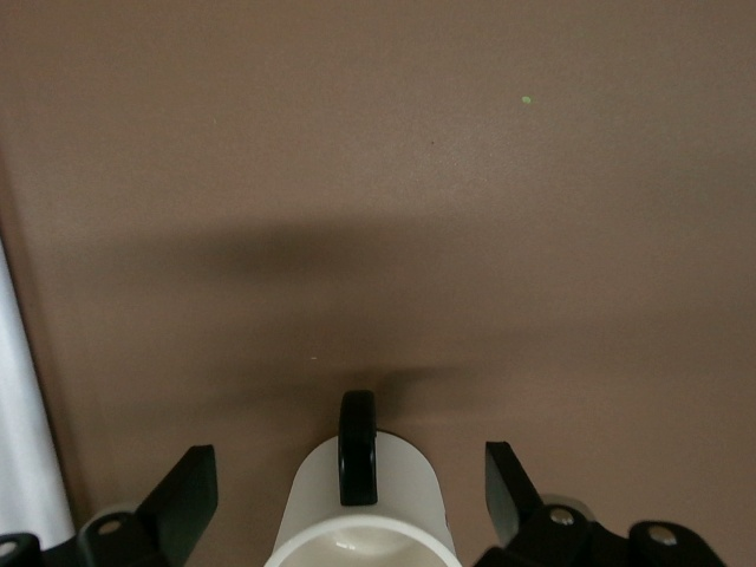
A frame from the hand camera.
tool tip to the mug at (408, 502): 6.6 cm
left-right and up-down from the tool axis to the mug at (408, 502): 2.4 cm to the right / 4.6 cm down
